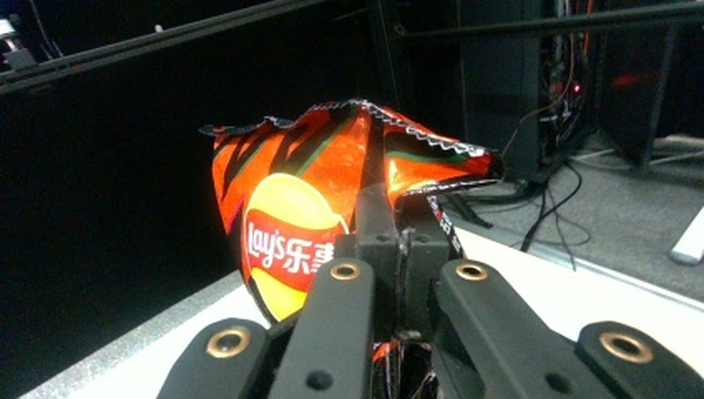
What's the depth of the spot at [201, 198] in this frame?
A) 6.9 ft B) 3.7 ft
-> B
What's the depth of the bag at [308, 206] in this frame?
A) 0.8 ft B) 0.2 ft C) 0.4 ft D) 0.1 ft
-> C
What's the depth of the spot at [678, 92] in this frame?
A) 9.7 ft B) 5.1 ft
-> B
What's the depth of the spot at [615, 52] in this frame?
A) 8.3 ft B) 2.9 ft C) 5.0 ft
-> C
What's the depth of the spot at [693, 192] in this frame?
A) 4.6 ft B) 3.2 ft
-> A
What's the depth of the spot at [85, 333] in this frame?
A) 3.5 ft B) 12.7 ft C) 6.7 ft D) 24.3 ft
-> A
